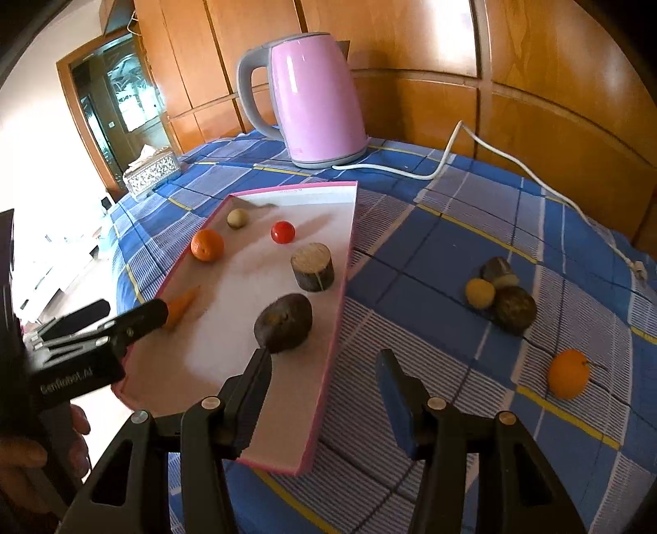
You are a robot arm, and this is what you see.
The real width of the dark brown wrinkled fruit at (281, 327) is roughly 1.8 in.
Between the small yellow fruit at (480, 291) and the orange at (206, 245), the one lying at greater depth is the orange.
